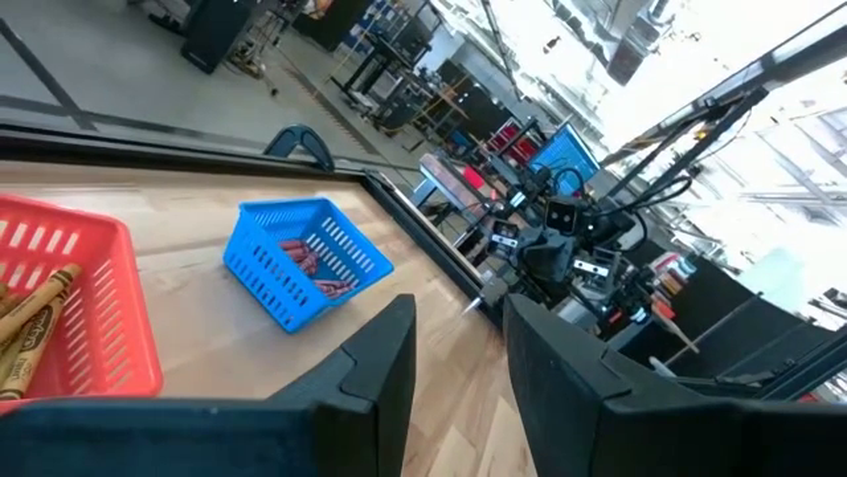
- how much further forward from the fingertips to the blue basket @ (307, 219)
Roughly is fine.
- 356 mm
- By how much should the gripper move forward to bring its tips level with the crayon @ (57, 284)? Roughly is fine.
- 102 mm
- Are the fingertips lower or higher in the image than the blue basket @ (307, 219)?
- lower
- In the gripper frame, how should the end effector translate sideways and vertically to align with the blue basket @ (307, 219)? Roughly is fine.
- 142 mm left, 82 mm down
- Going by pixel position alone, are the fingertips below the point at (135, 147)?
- yes
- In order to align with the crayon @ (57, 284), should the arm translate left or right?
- left
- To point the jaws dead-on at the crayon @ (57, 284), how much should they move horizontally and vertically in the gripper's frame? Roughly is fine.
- 202 mm left, 40 mm down
